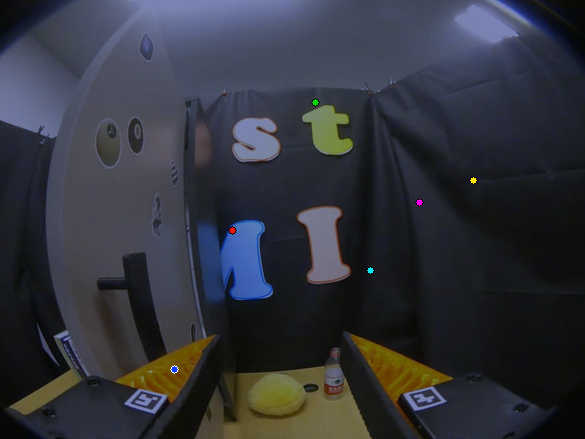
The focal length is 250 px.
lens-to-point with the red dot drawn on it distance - 83.6 cm
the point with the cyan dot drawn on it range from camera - 83.7 cm
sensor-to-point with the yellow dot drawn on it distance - 55.7 cm
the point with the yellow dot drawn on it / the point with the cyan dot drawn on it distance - 49.9 cm
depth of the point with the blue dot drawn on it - 8.8 cm
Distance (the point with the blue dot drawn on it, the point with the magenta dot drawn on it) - 81.5 cm
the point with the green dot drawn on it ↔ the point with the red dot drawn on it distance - 68.4 cm
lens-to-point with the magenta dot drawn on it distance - 73.4 cm
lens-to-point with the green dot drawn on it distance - 92.9 cm
